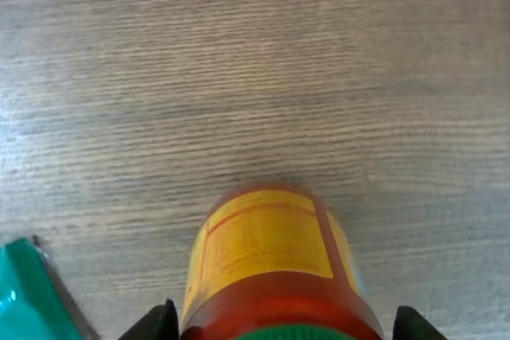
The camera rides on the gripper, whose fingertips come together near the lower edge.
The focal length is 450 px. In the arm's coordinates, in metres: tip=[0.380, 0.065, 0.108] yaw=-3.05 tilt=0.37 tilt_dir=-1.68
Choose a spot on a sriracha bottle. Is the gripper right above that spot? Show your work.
Sriracha bottle: at (268, 261)
Where the gripper would land: (284, 329)
Error right in the picture ≈ -0.004 m
Error up in the picture ≈ 0.013 m
Picture right, in the arm's axes = (cos(yaw), sin(yaw)) = (cos(-3.05), sin(-3.05)) = (-0.996, -0.091)
Picture up, in the arm's axes = (-sin(yaw), cos(yaw)) = (0.091, -0.996)
Move = error right × picture right + error up × picture up = -0.004 × (-0.996, -0.091) + 0.013 × (0.091, -0.996) = (0.005, -0.013) m
Target = tip + move = (0.380, 0.065) + (0.005, -0.013) = (0.385, 0.052) m
Distance to move = √(0.005² + (-0.013)²) = 0.014 m
Lined up (within 0.02 m)? 0.014 < 0.02, so yes
